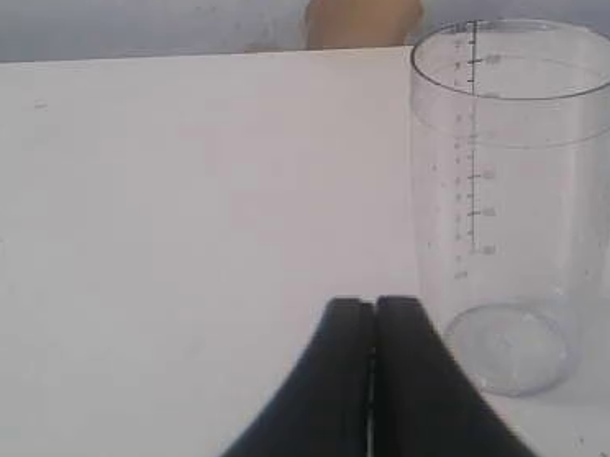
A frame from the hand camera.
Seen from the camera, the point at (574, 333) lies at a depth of 37.4 centimeters.
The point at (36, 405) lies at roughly 36.7 centimeters from the camera.
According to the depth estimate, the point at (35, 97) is 63.4 centimeters from the camera.
